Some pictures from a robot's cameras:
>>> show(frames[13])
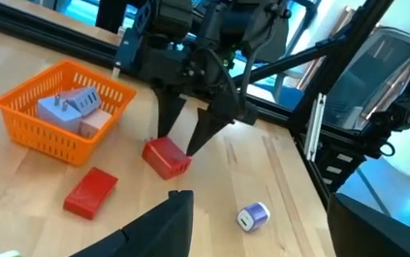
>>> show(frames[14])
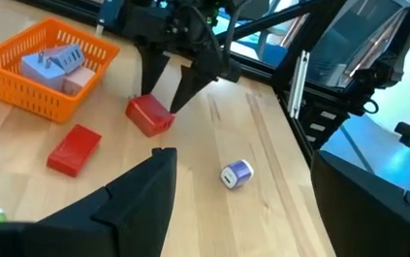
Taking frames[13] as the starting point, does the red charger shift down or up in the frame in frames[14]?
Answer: Up.
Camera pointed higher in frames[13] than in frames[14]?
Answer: Yes.
